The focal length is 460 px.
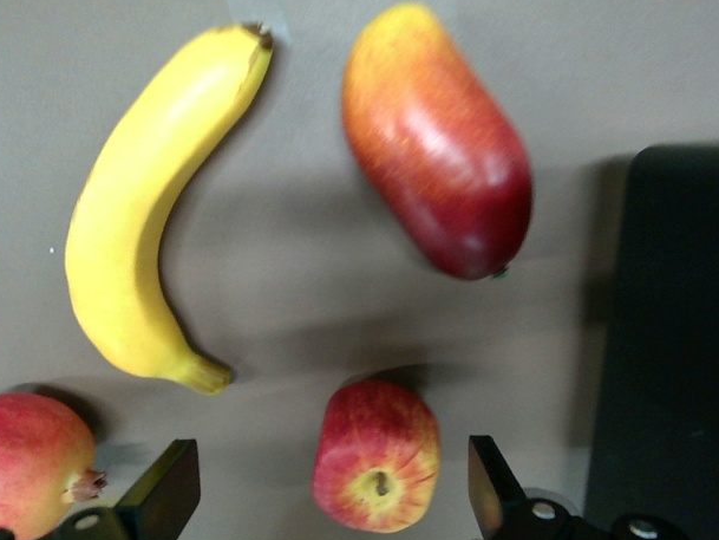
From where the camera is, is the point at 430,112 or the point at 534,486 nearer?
the point at 430,112

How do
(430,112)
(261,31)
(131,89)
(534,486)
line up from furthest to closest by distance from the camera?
(534,486), (131,89), (261,31), (430,112)

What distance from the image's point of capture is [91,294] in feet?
0.70

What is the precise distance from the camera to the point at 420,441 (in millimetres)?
220

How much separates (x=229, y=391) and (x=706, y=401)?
0.769ft

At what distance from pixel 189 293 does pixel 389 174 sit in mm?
136

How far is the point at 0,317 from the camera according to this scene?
258 mm

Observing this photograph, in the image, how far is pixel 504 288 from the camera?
0.832 ft

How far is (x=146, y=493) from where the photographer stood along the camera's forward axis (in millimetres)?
116

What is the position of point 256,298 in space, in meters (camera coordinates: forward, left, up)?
(0.255, 0.057, -0.016)

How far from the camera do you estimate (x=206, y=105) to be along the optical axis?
19.4 cm

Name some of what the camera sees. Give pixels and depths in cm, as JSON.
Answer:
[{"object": "apple", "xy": [376, 470], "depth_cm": 21.8}, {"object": "nub", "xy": [87, 487], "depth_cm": 24.8}]

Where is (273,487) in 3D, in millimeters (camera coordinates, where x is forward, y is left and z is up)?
(294, 56, -141)

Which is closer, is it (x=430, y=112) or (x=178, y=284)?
(x=430, y=112)

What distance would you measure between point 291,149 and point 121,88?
8.6 cm

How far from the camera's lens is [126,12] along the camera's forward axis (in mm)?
211

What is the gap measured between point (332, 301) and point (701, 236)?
0.560 ft

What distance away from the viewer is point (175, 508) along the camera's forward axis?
0.431 feet
